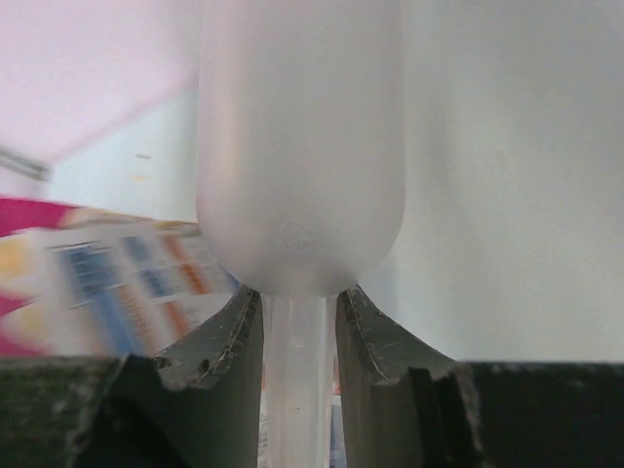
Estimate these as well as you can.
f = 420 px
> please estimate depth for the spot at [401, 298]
40.2 centimeters.
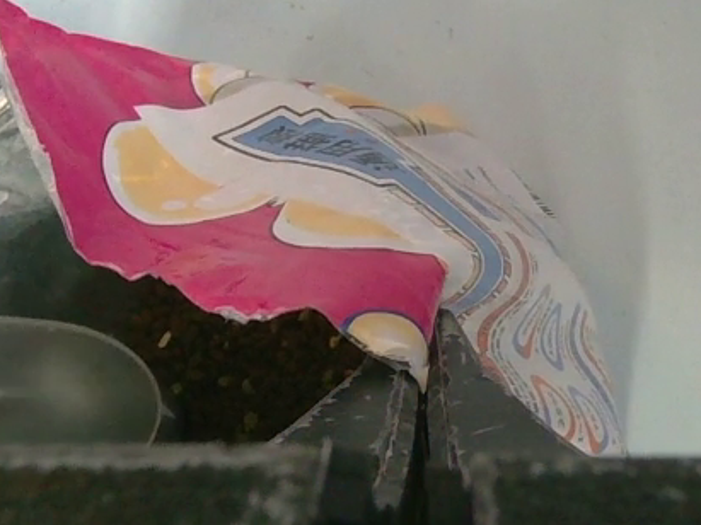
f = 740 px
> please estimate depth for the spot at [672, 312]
41.8 centimeters.
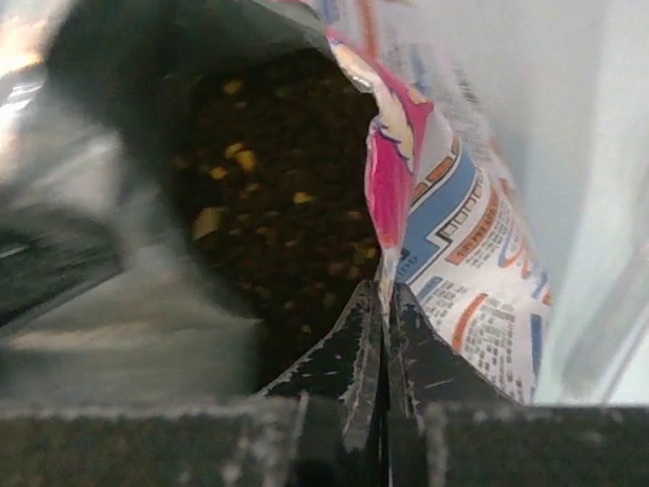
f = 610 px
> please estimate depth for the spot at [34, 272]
18.1 centimeters.
